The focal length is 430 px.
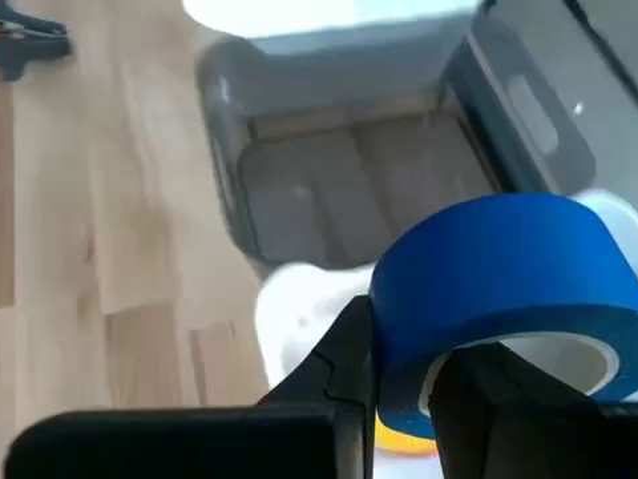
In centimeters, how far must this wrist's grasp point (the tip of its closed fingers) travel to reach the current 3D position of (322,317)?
9.3

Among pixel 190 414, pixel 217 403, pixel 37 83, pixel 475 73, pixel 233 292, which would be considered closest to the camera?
pixel 190 414

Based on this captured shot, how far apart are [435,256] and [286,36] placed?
0.690ft

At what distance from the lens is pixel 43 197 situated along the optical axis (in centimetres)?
28.5

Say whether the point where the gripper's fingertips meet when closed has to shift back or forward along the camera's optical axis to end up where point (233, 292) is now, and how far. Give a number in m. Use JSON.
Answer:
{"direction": "forward", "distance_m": 0.157}

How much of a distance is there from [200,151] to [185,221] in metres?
0.054

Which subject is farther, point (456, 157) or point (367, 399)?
point (456, 157)

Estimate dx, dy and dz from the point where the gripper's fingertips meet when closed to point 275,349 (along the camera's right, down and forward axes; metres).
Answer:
(-0.038, 0.025, 0.065)

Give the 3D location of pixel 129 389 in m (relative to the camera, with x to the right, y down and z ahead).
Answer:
(-0.102, 0.081, 0.242)

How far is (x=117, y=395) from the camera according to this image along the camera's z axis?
0.240 metres

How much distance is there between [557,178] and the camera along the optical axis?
0.244m

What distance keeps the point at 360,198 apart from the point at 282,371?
0.152 meters

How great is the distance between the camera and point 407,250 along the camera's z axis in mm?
85

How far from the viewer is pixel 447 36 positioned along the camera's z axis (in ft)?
0.922

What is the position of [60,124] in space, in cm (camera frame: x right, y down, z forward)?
(-17.5, -7.8, 30.8)

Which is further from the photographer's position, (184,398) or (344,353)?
(184,398)

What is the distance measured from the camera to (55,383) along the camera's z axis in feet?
0.792

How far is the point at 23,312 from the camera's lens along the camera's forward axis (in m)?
0.255

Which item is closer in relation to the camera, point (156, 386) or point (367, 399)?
point (367, 399)

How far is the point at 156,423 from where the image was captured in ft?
0.119

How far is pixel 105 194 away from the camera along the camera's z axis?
28.8 cm

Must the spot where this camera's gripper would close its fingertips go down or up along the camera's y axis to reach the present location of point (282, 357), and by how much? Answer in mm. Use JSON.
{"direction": "down", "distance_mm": 28}

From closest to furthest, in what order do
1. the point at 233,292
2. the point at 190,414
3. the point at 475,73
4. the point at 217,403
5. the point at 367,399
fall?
the point at 190,414 → the point at 367,399 → the point at 217,403 → the point at 233,292 → the point at 475,73

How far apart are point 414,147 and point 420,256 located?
24.7cm

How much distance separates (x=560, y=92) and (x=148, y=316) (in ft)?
0.895

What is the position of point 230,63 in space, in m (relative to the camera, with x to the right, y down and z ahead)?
(-0.048, -0.098, 0.244)

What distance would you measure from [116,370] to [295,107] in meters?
0.204
